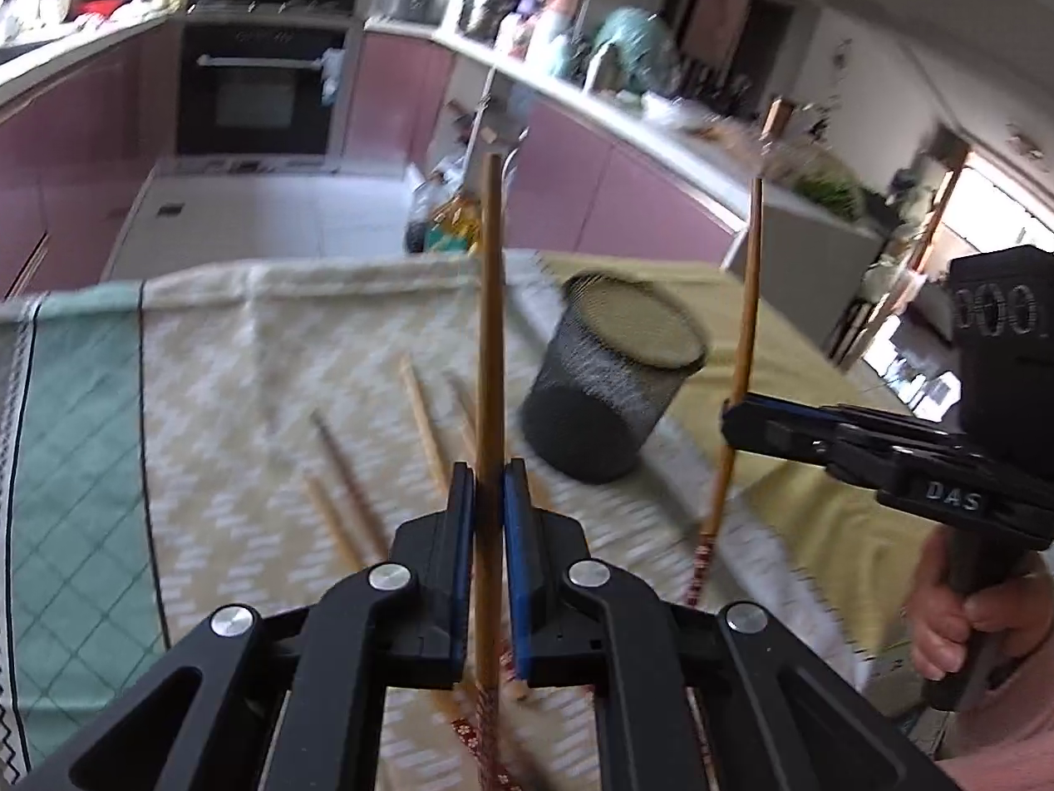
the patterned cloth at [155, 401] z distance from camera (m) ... 0.243
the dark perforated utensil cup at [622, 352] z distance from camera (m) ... 0.234
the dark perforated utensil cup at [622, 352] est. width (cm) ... 7.3
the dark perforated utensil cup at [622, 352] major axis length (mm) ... 122
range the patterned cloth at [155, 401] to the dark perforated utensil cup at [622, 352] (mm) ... 250
